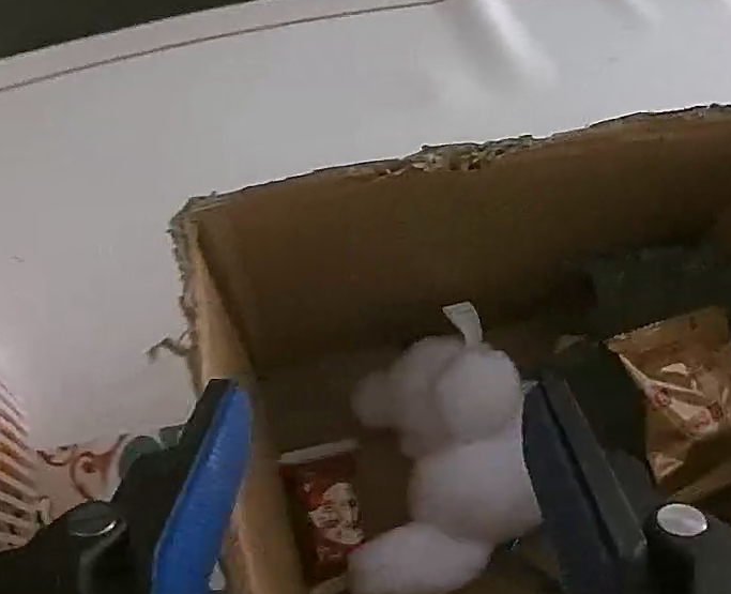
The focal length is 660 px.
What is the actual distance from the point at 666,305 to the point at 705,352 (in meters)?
0.031

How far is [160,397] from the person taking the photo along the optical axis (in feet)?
1.040

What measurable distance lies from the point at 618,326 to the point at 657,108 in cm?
20.3

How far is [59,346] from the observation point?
1.076 ft

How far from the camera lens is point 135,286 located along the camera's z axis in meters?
0.344

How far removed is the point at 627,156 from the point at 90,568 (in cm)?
20.1

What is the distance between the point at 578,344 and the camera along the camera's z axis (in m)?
0.293

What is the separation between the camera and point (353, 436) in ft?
0.969

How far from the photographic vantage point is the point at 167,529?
3.38 inches

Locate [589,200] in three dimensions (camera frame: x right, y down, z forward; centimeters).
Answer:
(8.2, -3.4, 23.0)

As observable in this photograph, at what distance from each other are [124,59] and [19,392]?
242 millimetres

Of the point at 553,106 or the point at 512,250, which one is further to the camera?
the point at 553,106

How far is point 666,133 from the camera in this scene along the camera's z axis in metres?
0.204

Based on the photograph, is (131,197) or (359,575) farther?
(131,197)

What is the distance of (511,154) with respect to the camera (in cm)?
19.6

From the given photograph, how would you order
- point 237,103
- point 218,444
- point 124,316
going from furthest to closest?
point 237,103 → point 124,316 → point 218,444

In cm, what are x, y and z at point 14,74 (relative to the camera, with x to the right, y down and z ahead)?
(-26.1, -15.7, 41.6)

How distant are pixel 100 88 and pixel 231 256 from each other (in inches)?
10.85

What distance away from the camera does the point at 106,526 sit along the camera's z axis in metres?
0.082

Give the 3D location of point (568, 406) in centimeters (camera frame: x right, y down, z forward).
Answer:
(3.4, 1.9, 10.8)

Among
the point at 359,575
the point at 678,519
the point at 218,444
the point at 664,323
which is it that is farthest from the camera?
the point at 664,323

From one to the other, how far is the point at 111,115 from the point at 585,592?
1.325 ft

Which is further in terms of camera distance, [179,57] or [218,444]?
[179,57]
